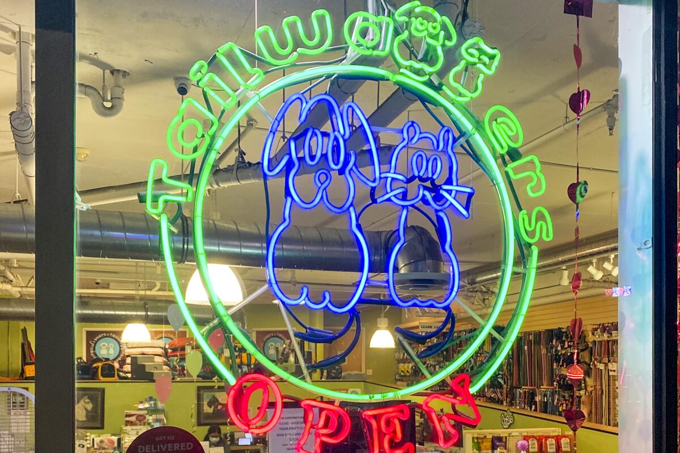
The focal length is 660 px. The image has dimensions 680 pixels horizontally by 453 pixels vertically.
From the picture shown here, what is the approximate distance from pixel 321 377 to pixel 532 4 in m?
2.02

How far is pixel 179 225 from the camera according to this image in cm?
210

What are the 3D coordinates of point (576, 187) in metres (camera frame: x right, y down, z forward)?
(0.95, -0.16, 2.64)

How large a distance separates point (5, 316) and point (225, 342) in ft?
29.4

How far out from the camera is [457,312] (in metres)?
2.45

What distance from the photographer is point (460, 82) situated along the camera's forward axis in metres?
2.49

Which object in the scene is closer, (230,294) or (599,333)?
(230,294)

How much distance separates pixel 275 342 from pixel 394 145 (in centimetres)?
86

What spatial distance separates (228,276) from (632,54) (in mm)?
1738

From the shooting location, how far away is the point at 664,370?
234 centimetres

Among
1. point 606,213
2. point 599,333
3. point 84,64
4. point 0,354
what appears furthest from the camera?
point 0,354

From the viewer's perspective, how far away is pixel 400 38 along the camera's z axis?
2.32 metres

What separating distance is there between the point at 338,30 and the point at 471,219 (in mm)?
868

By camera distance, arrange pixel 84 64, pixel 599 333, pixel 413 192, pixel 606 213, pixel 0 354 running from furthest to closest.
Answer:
pixel 0 354 > pixel 599 333 > pixel 606 213 > pixel 413 192 > pixel 84 64

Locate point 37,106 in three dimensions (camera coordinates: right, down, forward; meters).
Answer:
(-0.86, -0.34, 1.87)

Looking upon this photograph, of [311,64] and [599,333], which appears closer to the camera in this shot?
[311,64]

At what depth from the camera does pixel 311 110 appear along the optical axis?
234 centimetres

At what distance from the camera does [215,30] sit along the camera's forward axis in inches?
122

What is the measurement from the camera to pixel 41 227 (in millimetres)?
1838

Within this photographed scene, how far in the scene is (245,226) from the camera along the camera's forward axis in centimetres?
248

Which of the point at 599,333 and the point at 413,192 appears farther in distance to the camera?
the point at 599,333

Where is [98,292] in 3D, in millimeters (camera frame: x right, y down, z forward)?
(-827, 226, 2254)

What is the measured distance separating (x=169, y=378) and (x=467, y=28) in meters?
1.75
